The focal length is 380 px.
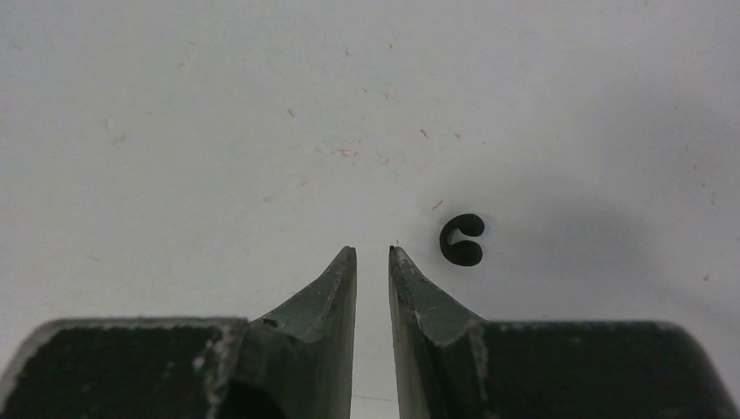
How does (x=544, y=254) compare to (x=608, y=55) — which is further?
(x=544, y=254)

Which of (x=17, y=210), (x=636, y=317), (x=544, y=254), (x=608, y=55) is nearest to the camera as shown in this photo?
(x=17, y=210)

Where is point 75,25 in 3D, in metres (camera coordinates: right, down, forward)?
(-0.110, -0.069, 0.138)

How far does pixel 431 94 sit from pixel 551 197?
0.300 feet

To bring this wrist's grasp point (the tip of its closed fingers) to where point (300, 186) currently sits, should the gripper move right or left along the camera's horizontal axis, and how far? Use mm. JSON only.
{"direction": "left", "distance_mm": 33}

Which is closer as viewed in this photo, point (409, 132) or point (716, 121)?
point (409, 132)

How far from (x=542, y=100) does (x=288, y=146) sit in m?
0.13

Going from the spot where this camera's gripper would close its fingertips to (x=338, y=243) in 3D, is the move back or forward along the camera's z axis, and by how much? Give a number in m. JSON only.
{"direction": "forward", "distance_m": 0.037}

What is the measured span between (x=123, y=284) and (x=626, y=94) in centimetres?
26.9

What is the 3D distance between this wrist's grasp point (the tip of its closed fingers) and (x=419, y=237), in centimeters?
5.2

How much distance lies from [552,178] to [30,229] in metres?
0.25

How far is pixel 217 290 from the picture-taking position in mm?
179

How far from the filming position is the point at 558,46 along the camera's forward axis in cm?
18.4

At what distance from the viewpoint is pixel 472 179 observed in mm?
193

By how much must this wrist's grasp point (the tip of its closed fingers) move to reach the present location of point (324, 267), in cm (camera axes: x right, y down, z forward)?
(-2.4, 1.1, 3.8)

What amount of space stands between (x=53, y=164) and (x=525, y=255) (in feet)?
0.75

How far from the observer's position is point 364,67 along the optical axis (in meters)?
0.17

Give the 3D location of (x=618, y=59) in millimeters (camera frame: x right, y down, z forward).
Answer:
(128, -79, 194)

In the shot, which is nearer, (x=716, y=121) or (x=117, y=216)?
(x=117, y=216)

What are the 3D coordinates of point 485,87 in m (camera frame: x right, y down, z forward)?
(0.054, -0.060, 0.181)

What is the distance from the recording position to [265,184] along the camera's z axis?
0.17 metres

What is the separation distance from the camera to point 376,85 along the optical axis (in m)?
0.17

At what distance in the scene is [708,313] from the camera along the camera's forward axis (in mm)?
269

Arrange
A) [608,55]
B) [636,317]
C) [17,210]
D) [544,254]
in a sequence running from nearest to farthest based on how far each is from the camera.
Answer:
[17,210], [608,55], [544,254], [636,317]

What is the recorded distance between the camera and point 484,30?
0.17m

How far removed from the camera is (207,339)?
0.109 ft

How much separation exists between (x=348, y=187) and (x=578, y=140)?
12.8cm
